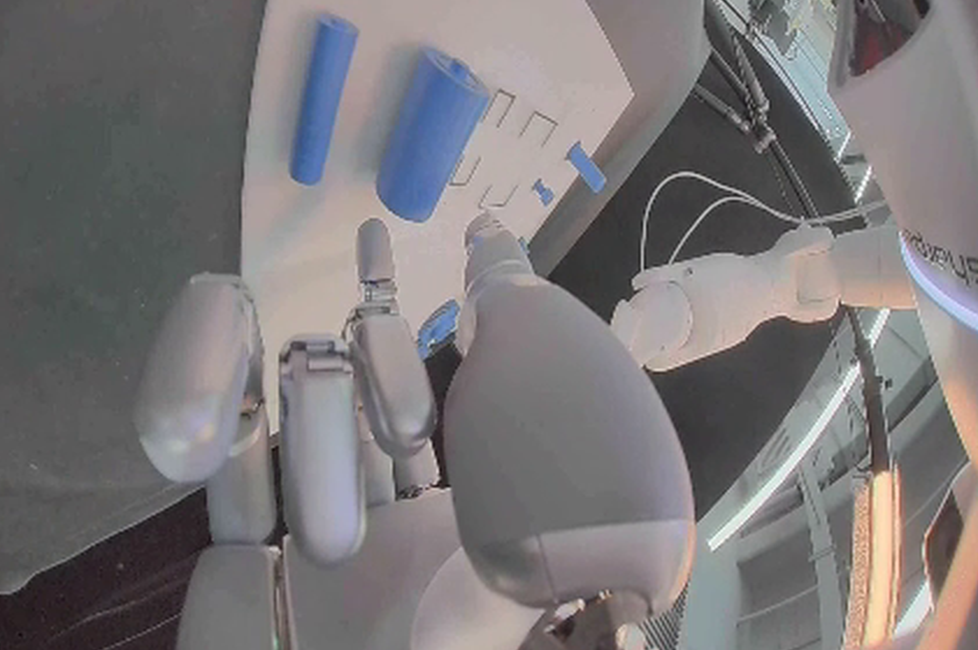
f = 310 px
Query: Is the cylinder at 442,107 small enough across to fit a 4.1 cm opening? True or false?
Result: true
